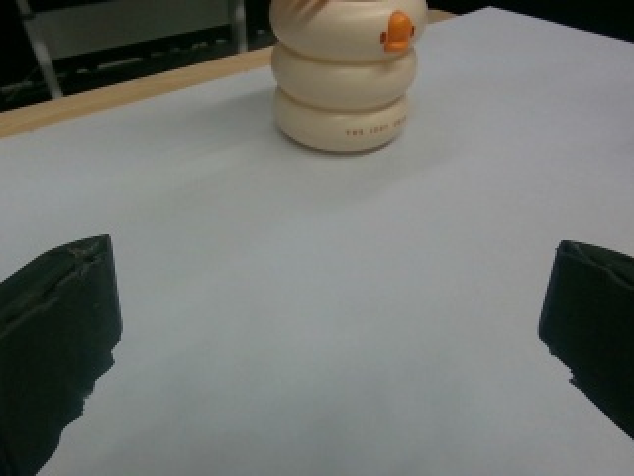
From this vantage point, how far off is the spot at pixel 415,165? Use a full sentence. From where the picture was taken, the spot at pixel 415,165 is about 306mm away.
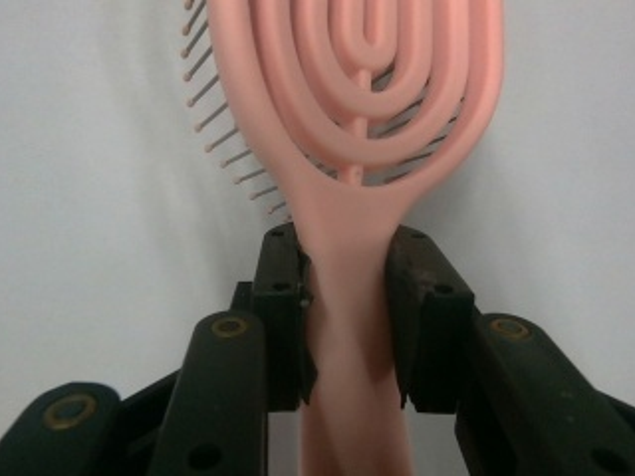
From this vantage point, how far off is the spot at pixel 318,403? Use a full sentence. From where the picture was taken, the spot at pixel 318,403 is about 79mm away.
